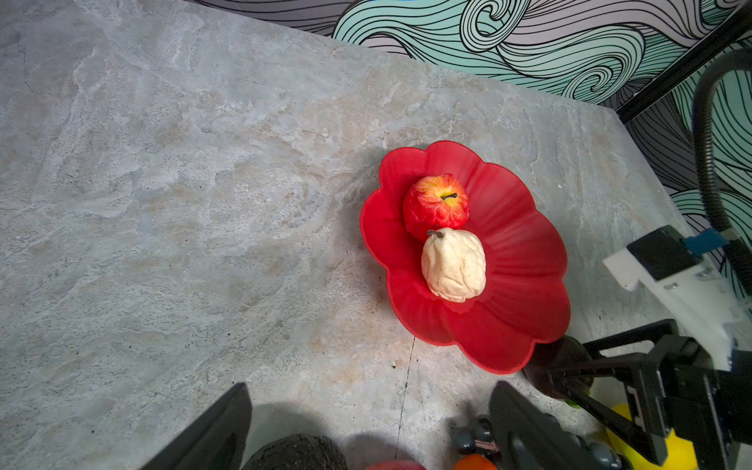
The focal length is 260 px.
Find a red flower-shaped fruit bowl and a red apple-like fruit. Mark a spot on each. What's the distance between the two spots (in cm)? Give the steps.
Red flower-shaped fruit bowl: pixel (518, 315), depth ≈ 29.5 cm
Red apple-like fruit: pixel (437, 203), depth ≈ 27.2 cm
Offset in the image plane ≈ 15.0 cm
Depth offset = 29.5 − 27.2 = 2.3 cm
Total distance = √(offset in the image plane² + depth offset²) = √(15.0² + 2.3²) = 15.2 cm
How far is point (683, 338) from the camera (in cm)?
20.9
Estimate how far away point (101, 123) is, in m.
0.279
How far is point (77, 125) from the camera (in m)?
0.271
